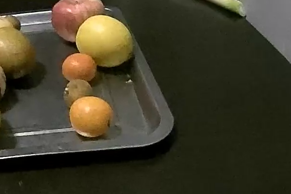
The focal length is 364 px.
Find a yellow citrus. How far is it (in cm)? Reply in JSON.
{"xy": [104, 41], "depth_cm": 36.8}
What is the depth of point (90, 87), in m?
0.34
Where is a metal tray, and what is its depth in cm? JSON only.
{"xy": [154, 130], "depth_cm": 30.8}
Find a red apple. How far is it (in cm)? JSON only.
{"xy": [77, 13], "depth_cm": 41.2}
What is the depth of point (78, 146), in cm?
28.4
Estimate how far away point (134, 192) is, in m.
0.27
